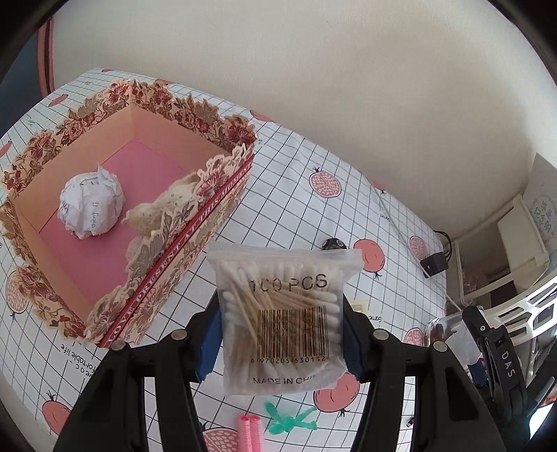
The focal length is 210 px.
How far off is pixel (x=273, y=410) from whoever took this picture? It's roughly 18.0 cm from the lens.
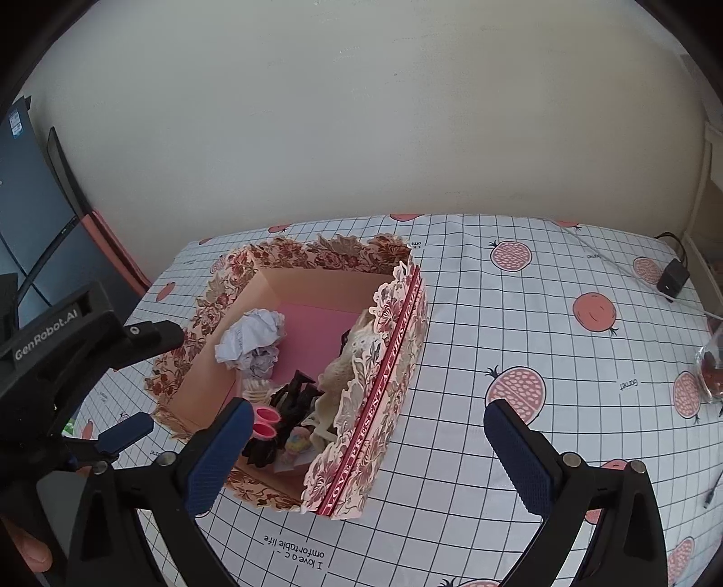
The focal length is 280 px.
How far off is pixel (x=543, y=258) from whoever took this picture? It's roughly 34.3 cm from the lens.
